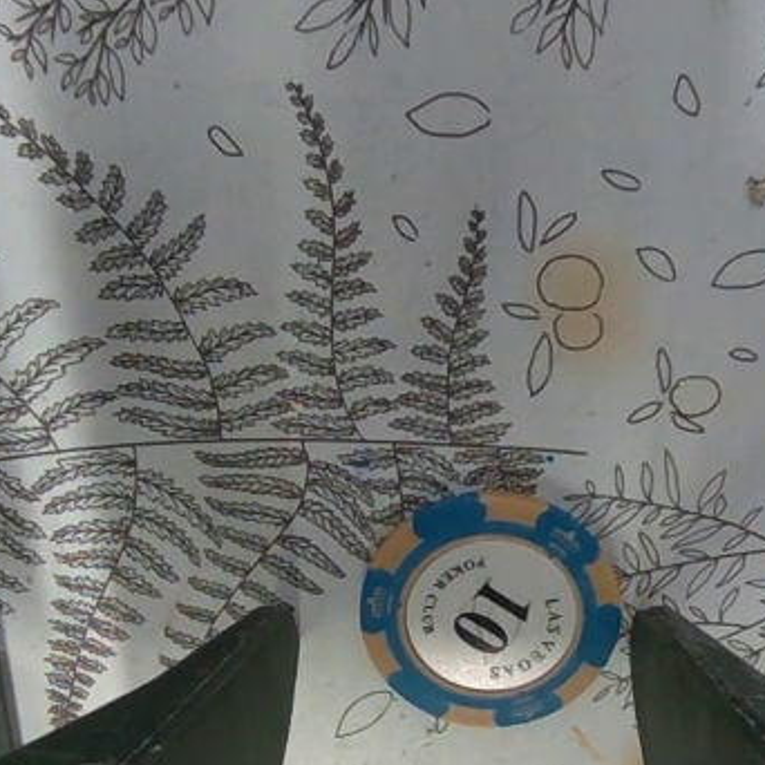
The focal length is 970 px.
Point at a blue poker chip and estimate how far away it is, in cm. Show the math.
Location: (493, 591)
Endpoints: (361, 609), (618, 609)
Apparent size = 618 − 361 = 257 px
Physical size ≈ 4.0 cm
Depth = focal length × physical size ÷ apparent size = 970 × 4.0 ÷ 257 = 15.1 cm
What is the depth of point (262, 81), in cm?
12.3
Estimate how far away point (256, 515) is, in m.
0.145
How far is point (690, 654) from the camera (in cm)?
11.7
